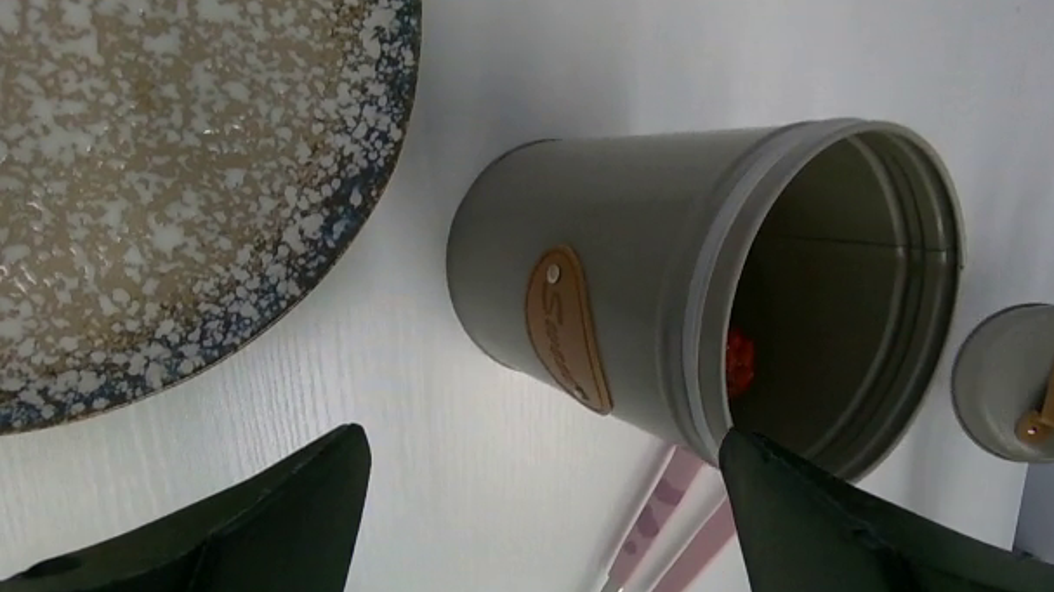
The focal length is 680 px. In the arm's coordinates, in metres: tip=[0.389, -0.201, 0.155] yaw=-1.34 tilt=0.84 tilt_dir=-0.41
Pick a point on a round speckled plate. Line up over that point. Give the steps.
Round speckled plate: pixel (205, 87)
Where the gripper would land: (351, 335)
Error right in the picture ~ -0.044 m
Error up in the picture ~ 0.087 m
Picture right, in the arm's axes = (cos(yaw), sin(yaw)) = (cos(-1.34), sin(-1.34)) = (0.229, -0.973)
Picture up, in the arm's axes = (-sin(yaw), cos(yaw)) = (0.973, 0.229)
Move = error right * picture right + error up * picture up = -0.044 * (0.229, -0.973) + 0.087 * (0.973, 0.229) = (0.075, 0.063) m
Goal = tip + move = (0.389, -0.201) + (0.075, 0.063) = (0.464, -0.138) m
Length of the move = sqrt(0.075**2 + 0.063**2) = 0.098 m
Lined up already (within 0.02 m)? 0.098 >= 0.02, so no
